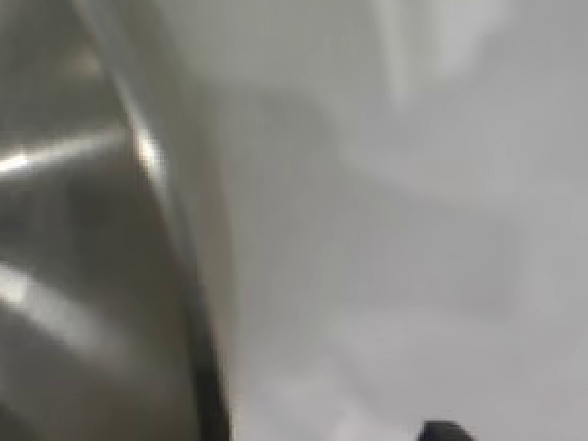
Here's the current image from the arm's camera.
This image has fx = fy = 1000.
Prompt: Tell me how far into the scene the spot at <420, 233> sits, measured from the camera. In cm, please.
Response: 22.7

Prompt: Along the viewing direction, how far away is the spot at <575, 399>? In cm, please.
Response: 22.6

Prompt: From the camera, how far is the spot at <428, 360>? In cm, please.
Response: 23.3

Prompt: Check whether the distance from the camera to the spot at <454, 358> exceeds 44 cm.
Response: No.

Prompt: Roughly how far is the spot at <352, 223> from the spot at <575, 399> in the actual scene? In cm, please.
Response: 6.1

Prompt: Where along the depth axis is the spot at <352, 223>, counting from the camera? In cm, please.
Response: 23.1

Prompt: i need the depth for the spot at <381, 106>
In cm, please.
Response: 22.4

